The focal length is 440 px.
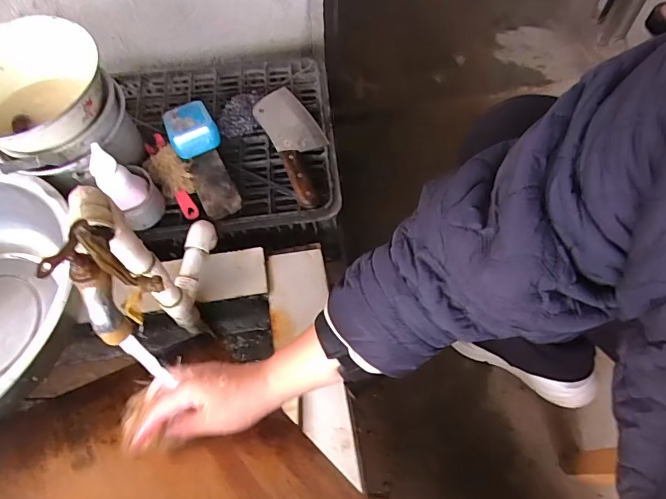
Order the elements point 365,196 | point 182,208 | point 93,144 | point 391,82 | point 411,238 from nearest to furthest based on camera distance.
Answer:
point 411,238 < point 93,144 < point 182,208 < point 365,196 < point 391,82

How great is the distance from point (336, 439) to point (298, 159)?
395 millimetres

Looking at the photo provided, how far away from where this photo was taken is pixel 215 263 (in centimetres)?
61.5

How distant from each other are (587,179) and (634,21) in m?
1.148

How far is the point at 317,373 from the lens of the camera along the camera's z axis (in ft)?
1.310

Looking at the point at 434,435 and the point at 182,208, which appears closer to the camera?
the point at 182,208

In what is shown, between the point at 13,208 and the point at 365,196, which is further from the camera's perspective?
the point at 365,196

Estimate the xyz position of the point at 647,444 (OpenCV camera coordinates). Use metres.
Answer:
(0.164, 0.102, 0.236)

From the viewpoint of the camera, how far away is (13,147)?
54.8cm

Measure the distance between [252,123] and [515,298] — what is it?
1.815 feet

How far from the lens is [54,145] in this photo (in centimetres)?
55.5

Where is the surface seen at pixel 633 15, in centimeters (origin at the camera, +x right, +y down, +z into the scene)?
(71.4, -55.9, 106.5)

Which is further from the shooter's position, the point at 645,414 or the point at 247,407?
the point at 247,407

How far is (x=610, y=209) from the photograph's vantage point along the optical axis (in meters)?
0.224

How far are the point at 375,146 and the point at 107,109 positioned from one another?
612 millimetres

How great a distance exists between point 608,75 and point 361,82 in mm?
993

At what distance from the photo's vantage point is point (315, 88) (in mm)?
781

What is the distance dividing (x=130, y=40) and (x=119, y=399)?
688 mm

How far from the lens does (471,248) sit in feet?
0.921

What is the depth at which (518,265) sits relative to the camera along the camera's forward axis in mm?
255

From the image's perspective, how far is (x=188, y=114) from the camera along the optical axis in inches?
26.48

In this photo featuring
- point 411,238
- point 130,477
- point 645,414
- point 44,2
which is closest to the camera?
point 645,414

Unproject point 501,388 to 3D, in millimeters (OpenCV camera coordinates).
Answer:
(290, 240, 771)
